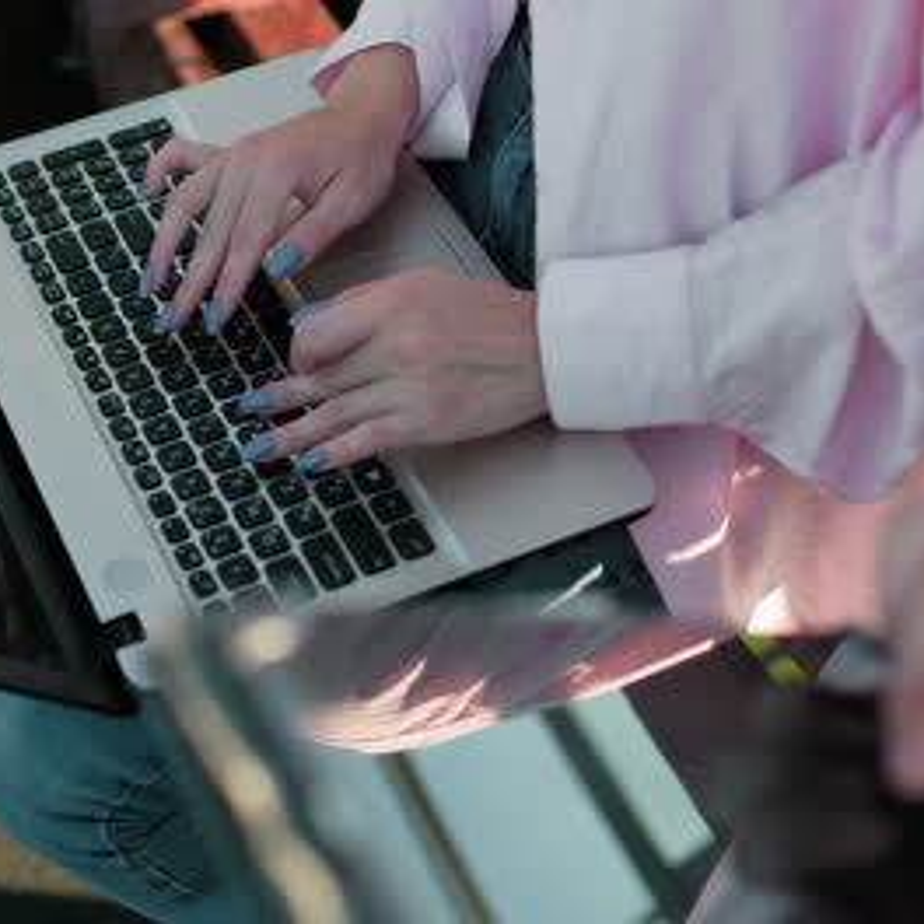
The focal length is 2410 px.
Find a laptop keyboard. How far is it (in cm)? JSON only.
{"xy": [190, 393], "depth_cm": 121.6}
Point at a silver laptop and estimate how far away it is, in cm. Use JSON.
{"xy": [117, 414], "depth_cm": 121.2}
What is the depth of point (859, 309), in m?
1.100
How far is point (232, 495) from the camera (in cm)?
118.0
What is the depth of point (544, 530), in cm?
115.1
